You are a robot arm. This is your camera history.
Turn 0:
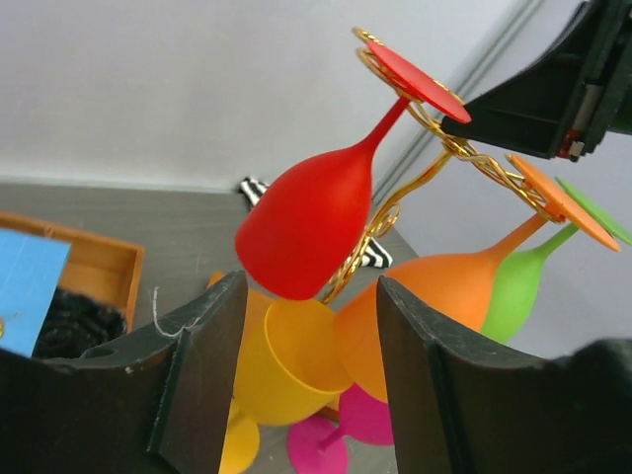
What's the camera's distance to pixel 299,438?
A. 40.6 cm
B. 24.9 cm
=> A
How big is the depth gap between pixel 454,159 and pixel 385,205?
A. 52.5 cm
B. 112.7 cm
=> A
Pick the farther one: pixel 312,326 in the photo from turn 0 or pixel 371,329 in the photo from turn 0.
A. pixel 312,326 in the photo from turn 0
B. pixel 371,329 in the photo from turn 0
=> A
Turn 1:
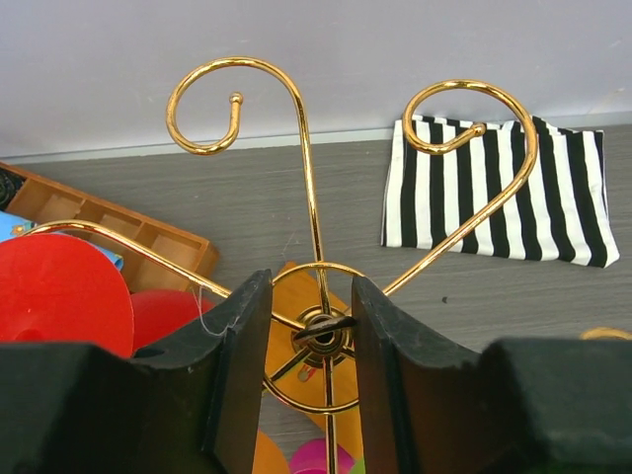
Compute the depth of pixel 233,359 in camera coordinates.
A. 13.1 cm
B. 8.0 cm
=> B
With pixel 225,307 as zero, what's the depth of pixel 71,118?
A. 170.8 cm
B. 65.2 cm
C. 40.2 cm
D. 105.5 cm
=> C
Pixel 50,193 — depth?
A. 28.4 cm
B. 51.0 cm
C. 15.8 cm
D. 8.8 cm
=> B
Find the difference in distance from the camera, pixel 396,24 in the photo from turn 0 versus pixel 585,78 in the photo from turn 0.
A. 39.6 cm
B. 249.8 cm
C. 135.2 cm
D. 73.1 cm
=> A
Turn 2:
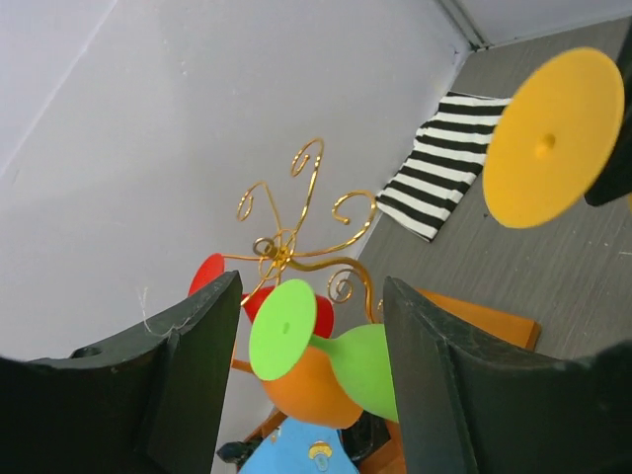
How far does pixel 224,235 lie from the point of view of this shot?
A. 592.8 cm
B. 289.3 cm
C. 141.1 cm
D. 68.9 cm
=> D
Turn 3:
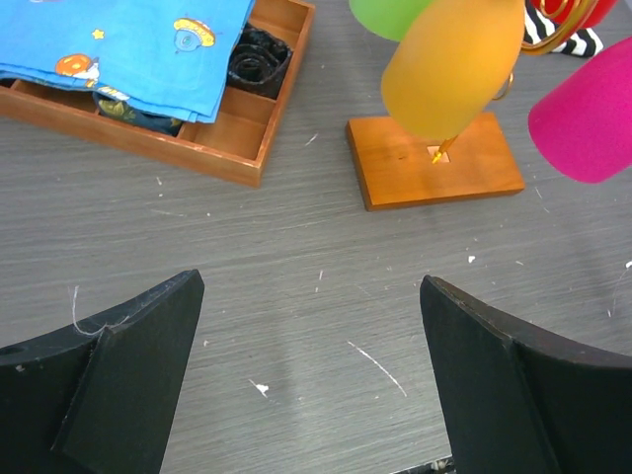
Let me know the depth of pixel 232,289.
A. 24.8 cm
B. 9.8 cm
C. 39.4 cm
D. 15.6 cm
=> C
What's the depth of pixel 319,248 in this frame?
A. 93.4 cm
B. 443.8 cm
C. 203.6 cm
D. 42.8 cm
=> D
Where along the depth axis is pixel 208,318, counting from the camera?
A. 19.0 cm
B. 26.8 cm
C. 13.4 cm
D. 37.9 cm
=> D
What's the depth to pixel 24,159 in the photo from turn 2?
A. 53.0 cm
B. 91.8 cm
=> A
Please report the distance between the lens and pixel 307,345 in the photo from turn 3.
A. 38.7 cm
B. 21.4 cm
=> A
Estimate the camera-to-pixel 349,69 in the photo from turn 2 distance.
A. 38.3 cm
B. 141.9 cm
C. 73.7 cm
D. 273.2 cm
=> C
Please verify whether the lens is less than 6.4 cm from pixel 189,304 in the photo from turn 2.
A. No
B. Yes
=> A
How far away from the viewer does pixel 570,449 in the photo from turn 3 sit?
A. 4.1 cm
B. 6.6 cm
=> B
